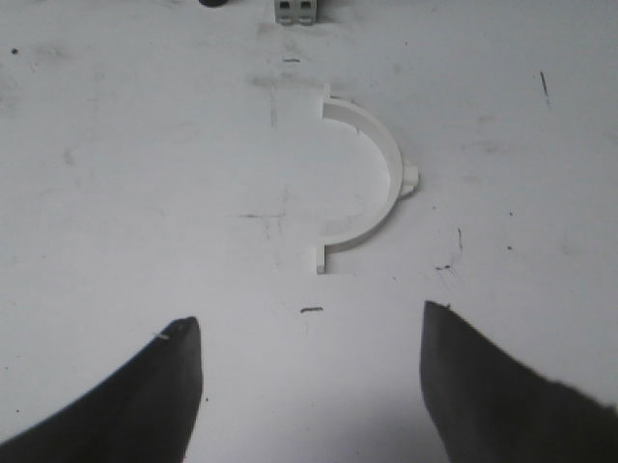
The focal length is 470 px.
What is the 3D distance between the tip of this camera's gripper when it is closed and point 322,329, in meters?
0.208

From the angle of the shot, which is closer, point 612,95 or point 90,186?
point 90,186

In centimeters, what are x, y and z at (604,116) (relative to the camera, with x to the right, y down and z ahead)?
(23.9, -8.3, 38.4)

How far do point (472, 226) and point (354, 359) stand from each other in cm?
13.0

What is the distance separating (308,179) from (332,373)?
0.466 feet

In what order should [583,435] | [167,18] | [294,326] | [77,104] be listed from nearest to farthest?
[583,435]
[294,326]
[77,104]
[167,18]

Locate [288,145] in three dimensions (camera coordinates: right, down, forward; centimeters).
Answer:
(-1.4, -5.9, 37.4)

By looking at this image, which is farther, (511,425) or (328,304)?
(328,304)

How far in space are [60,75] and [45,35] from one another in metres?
0.048

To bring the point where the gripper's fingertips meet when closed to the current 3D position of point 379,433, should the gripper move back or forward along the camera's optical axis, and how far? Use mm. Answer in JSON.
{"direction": "forward", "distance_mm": 180}

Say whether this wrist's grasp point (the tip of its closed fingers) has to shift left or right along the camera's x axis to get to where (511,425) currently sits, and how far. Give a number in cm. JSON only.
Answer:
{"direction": "right", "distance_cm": 2.8}

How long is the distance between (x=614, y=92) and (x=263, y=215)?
1.002ft

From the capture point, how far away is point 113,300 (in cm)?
32.7

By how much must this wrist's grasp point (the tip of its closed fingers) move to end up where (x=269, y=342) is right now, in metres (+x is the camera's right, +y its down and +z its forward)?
(-0.027, 0.050, 0.200)

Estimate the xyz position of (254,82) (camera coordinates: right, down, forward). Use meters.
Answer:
(-0.043, -0.115, 0.396)

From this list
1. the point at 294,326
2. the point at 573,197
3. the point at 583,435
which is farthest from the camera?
the point at 573,197

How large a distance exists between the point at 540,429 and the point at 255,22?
415mm

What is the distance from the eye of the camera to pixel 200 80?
0.396 m

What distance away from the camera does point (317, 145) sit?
0.375 meters

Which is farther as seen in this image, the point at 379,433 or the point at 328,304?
the point at 328,304

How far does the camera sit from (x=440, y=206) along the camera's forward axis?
1.162 ft

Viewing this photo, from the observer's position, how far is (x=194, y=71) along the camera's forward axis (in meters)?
0.400

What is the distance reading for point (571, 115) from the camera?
1.261 feet

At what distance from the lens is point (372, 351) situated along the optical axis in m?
0.315

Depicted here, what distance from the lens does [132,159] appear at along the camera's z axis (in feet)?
1.206

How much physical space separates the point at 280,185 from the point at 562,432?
30.5 centimetres

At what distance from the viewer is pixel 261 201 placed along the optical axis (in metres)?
0.356
